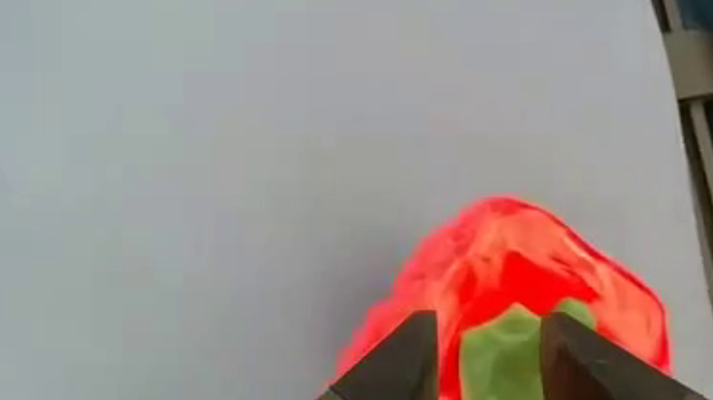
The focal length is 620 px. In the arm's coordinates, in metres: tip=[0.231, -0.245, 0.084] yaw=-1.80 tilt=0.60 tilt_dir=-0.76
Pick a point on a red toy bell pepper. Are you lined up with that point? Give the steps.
Red toy bell pepper: pixel (515, 366)
Going straight down, the gripper lands at: (461, 347)
Error right in the image ~ 0.009 m
Error up in the image ~ -0.003 m
Image right, in the arm's axes = (cos(yaw), sin(yaw)) = (cos(-1.80), sin(-1.80)) = (-0.227, -0.974)
Image up, in the arm's axes = (-sin(yaw), cos(yaw)) = (0.974, -0.227)
Move = error right * image right + error up * image up = 0.009 * (-0.227, -0.974) + (-0.003) * (0.974, -0.227) = (-0.005, -0.008) m
Goal = tip + move = (0.231, -0.245) + (-0.005, -0.008) = (0.226, -0.253) m
Length of the move = sqrt((-0.005)**2 + (-0.008)**2) = 0.009 m
Lined up (within 0.02 m)? 0.009 < 0.02, so yes
